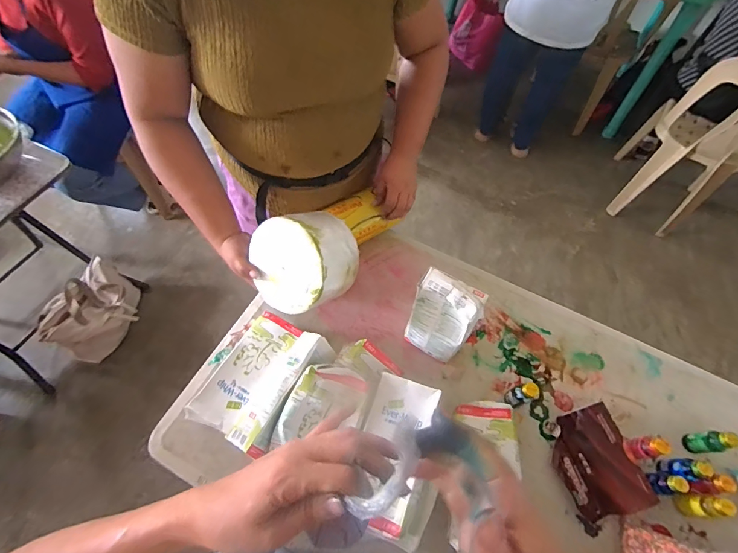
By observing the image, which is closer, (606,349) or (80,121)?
(606,349)

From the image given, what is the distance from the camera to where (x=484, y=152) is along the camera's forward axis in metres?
1.94

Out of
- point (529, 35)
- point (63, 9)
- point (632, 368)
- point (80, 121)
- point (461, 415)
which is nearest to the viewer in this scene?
point (461, 415)

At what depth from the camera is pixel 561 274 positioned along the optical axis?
1591 mm

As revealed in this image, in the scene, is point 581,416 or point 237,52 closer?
point 237,52

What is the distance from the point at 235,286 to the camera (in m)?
1.45

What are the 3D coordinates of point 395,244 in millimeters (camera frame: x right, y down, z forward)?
(56, -68, 813)

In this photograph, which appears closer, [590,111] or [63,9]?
[63,9]

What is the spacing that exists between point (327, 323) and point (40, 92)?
1.34 metres

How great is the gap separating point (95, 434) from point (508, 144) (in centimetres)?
208.1

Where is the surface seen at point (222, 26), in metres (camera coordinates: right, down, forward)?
(-0.185, -0.316, 0.483)

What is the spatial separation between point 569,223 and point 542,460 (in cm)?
134.1

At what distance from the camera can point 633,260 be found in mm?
1525

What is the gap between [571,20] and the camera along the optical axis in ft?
4.59

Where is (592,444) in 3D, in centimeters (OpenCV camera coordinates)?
(35.2, 26.5, 60.1)

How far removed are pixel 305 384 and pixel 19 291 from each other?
4.750 feet

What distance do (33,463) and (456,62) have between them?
2291 millimetres

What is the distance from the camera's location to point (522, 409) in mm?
669

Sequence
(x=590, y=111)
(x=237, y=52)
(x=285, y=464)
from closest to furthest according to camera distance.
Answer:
(x=285, y=464), (x=237, y=52), (x=590, y=111)

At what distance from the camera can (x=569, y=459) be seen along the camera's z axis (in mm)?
609

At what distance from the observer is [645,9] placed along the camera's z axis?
5.962 ft

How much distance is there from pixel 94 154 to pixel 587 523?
1.62 meters

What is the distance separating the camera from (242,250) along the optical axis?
1.999ft
